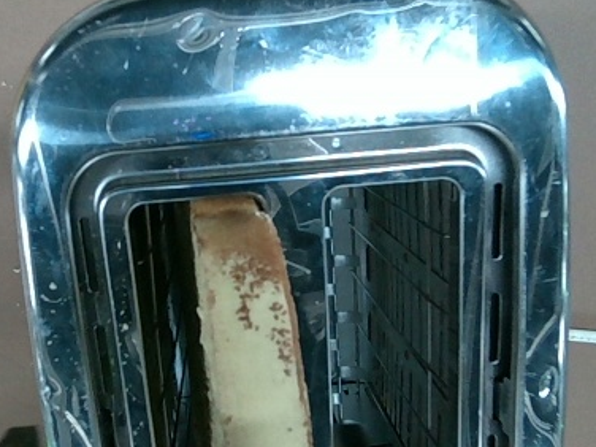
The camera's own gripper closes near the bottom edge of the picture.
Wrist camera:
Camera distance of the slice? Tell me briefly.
Maybe 12.4 cm.

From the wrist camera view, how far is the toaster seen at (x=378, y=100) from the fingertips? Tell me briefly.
Around 10.3 cm to the toaster.

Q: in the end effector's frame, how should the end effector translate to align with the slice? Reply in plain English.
1.7 cm to the right and 2.6 cm up in the tool frame.

